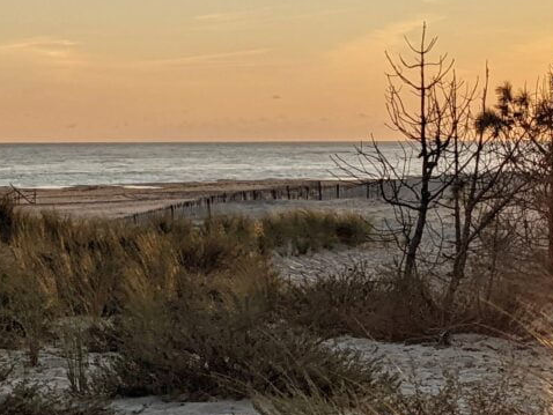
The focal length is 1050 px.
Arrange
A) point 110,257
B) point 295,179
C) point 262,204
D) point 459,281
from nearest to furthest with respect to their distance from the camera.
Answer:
point 459,281
point 110,257
point 262,204
point 295,179

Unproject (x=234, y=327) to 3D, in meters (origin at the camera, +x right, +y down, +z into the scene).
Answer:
(-0.31, 0.87, 7.69)

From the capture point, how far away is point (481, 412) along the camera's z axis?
18.2ft

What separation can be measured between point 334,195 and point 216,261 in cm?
3218

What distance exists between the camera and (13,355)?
899 centimetres

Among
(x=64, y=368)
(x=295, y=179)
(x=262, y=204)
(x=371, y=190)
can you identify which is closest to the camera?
(x=64, y=368)

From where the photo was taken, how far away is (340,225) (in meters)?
24.5

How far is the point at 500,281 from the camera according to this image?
11.3m

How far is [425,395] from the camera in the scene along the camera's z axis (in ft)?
21.7

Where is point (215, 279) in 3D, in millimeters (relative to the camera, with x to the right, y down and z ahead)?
(-723, 848, 12586)

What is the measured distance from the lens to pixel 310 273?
16.7 meters

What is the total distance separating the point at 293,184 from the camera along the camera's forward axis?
202 ft

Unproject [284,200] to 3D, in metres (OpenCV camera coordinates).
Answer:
(0.30, -0.29, 41.95)

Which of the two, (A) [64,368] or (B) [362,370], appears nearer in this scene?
(B) [362,370]

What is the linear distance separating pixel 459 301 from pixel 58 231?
8395 millimetres

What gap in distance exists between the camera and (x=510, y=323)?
33.7ft

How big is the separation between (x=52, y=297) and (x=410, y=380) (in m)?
4.59

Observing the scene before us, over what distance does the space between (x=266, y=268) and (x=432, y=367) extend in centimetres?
481

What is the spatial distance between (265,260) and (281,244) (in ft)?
22.5

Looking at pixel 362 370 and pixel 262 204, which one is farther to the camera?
pixel 262 204

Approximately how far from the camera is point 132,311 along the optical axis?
8.97 m

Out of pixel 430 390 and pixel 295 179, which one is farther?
pixel 295 179

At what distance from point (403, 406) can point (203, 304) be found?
3.70 metres
